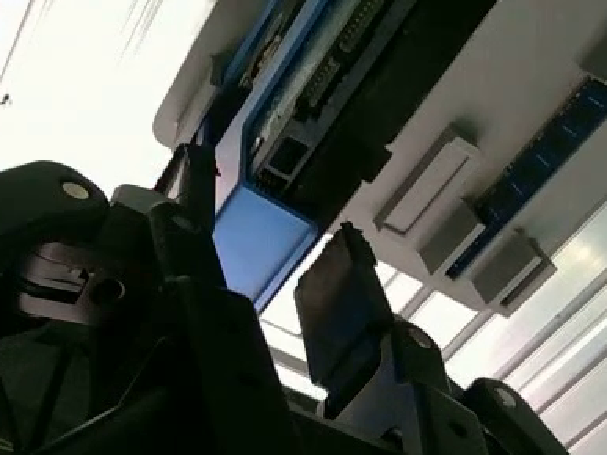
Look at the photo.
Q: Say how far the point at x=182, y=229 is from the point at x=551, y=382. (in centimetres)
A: 35 cm
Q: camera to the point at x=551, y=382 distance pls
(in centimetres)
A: 39 cm
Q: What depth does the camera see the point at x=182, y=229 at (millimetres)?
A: 109 mm
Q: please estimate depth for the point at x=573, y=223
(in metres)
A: 0.34 m
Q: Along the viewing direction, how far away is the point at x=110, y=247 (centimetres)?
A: 10 cm
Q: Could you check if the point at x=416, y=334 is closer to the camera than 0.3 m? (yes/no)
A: yes
